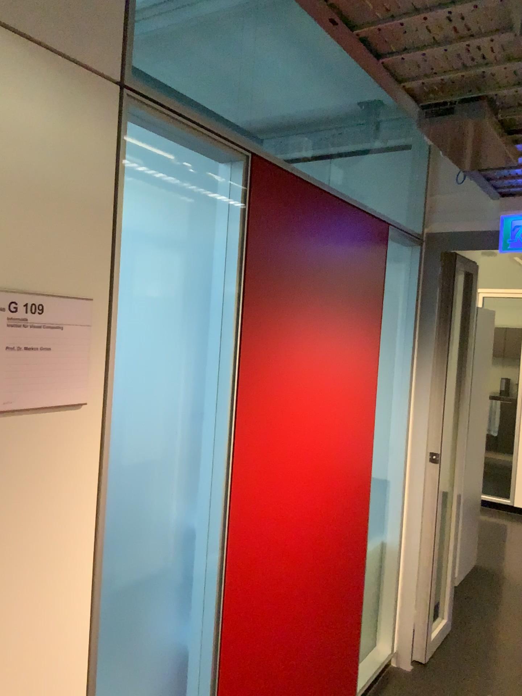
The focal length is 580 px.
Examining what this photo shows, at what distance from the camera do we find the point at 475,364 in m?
3.95

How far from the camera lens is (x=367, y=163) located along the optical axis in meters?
3.00

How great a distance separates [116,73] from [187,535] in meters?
1.19

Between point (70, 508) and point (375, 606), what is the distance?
2.07 m

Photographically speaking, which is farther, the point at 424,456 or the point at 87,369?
the point at 424,456

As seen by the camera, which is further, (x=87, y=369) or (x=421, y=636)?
(x=421, y=636)

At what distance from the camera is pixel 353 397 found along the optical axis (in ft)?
7.54

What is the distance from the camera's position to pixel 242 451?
1678 millimetres

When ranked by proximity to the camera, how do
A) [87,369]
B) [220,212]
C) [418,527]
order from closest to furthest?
[87,369], [220,212], [418,527]

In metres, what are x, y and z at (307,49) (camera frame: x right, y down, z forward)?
(0.27, -1.64, 3.28)

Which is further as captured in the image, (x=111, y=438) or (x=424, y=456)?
(x=424, y=456)

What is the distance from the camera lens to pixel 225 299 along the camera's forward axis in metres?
1.60

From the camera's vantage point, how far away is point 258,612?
1791 millimetres

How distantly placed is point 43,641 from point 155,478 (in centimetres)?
46

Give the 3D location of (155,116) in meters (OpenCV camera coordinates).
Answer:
(-0.23, -0.49, 1.29)

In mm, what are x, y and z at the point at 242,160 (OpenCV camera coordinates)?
(-50, -496, 1600)

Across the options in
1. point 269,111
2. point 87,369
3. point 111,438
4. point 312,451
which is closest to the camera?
point 87,369

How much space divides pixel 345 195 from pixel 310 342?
4.42 feet

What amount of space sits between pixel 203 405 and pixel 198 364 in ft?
0.37

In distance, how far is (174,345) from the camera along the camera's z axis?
1550mm

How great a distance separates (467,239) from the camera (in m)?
2.79

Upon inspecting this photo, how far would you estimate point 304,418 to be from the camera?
1956mm

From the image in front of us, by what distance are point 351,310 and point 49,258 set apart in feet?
4.47
